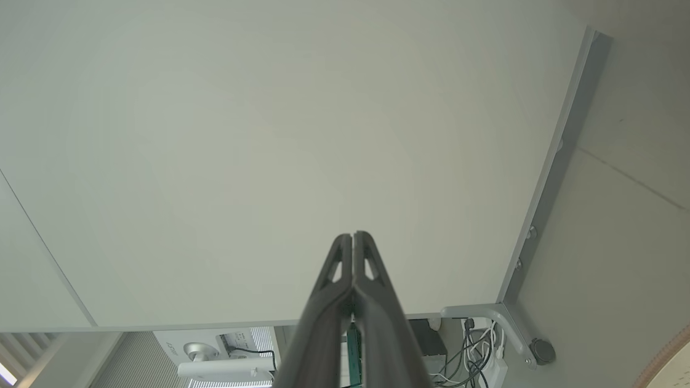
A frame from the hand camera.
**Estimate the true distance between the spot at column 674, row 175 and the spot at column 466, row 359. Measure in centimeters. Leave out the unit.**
104.9

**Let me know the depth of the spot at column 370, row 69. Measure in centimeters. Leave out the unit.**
57.3

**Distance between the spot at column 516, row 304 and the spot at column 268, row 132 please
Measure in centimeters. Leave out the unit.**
87.6

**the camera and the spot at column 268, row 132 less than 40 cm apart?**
no

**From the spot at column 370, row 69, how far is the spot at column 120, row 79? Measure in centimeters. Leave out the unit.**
44.8

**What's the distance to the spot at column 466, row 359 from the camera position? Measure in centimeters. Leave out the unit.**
121.1

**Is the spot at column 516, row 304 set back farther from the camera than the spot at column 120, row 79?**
yes

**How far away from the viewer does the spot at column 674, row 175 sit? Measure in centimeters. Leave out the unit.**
46.0

